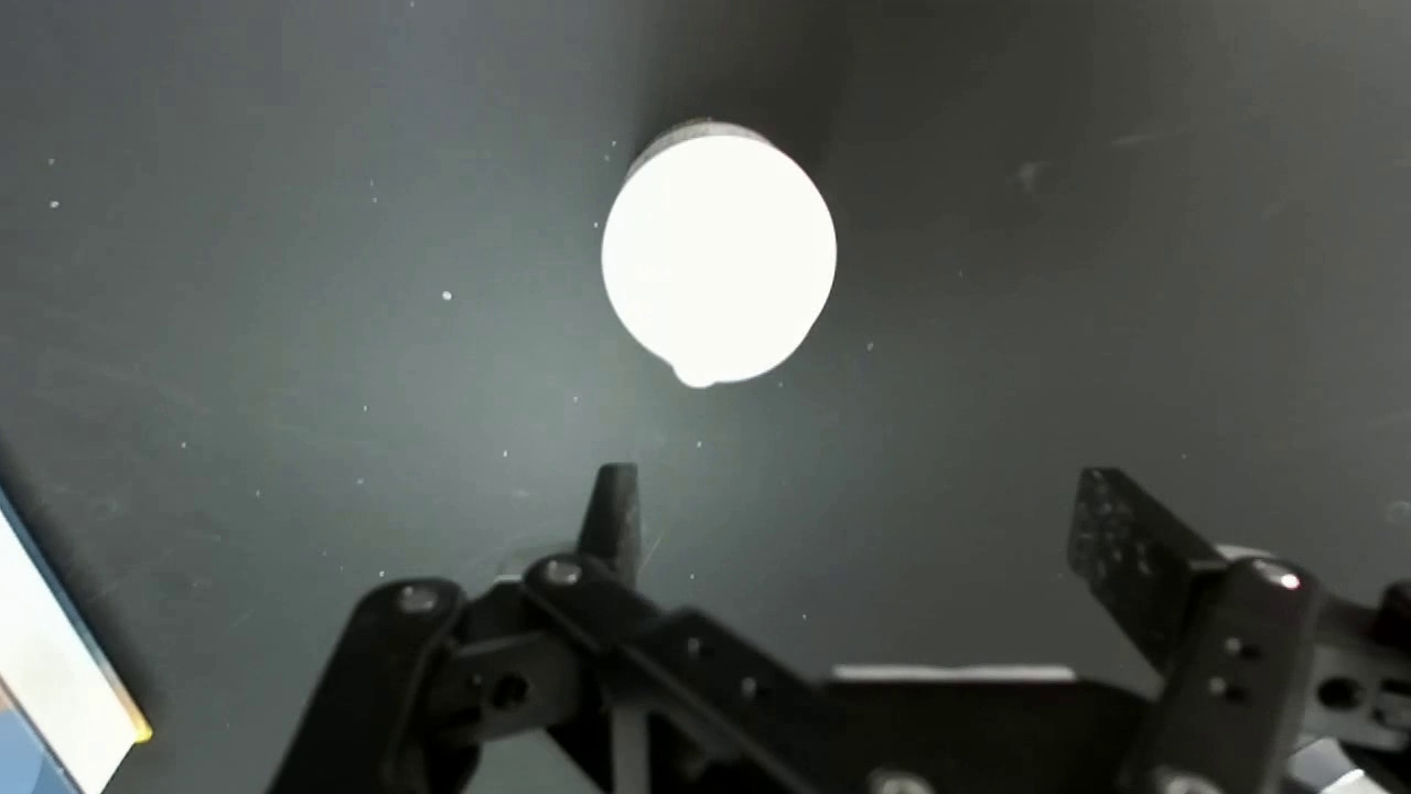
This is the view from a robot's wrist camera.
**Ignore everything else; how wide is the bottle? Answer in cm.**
5.6

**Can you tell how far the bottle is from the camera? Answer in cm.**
18.8

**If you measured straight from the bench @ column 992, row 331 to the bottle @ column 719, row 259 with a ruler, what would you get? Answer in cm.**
13.4

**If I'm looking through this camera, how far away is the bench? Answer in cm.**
28.1

